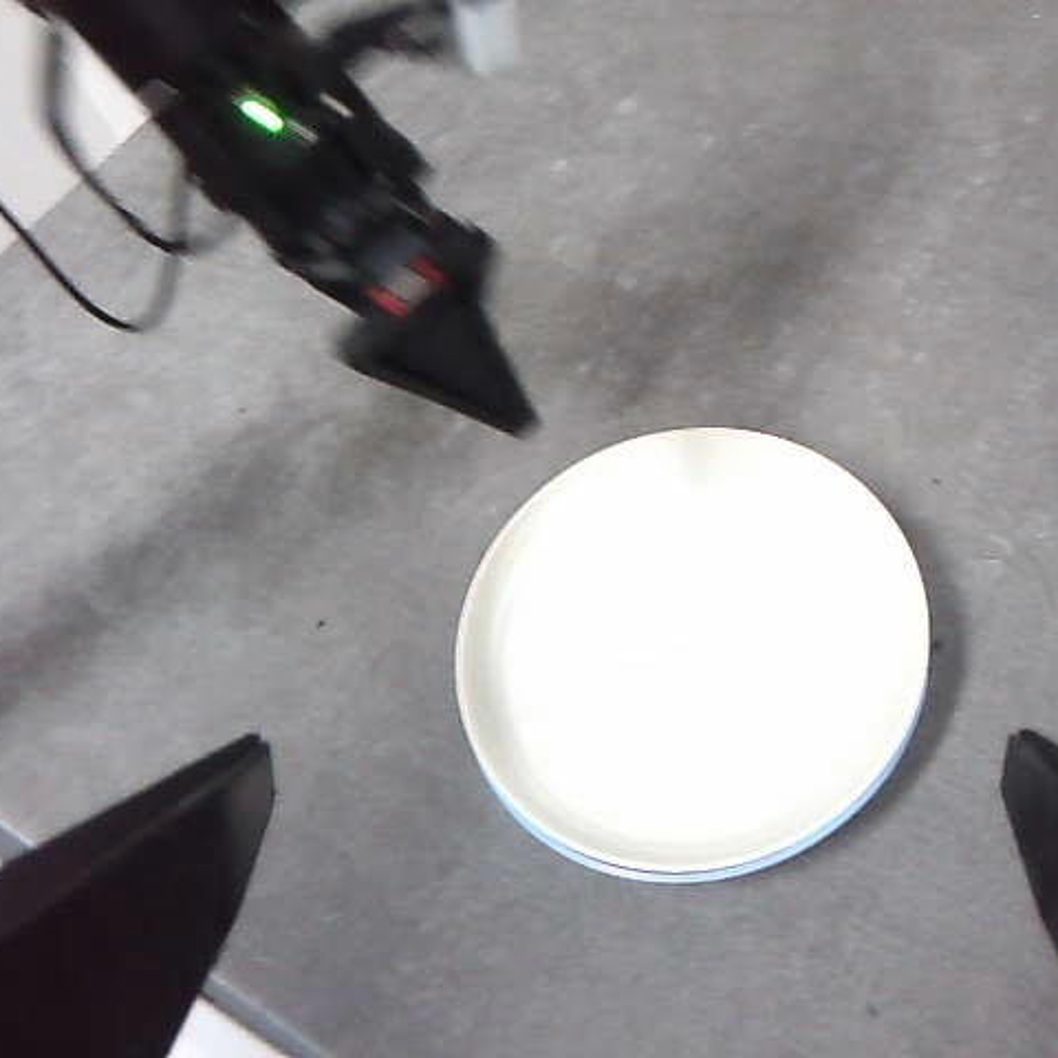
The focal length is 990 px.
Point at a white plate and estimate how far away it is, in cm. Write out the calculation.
Pixel: (697, 640)
Edges: (455, 655), (931, 655)
Apparent size = 931 - 455 = 476 px
Real size ≈ 20.5 cm
Distance from the camera = focal length · real size / apparent size = 990 · 20.5 / 476 = 42.6 cm
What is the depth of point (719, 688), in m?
0.435
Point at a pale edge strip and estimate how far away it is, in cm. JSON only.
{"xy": [47, 210], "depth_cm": 79.3}
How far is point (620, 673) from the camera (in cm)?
44.4
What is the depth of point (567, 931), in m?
0.394
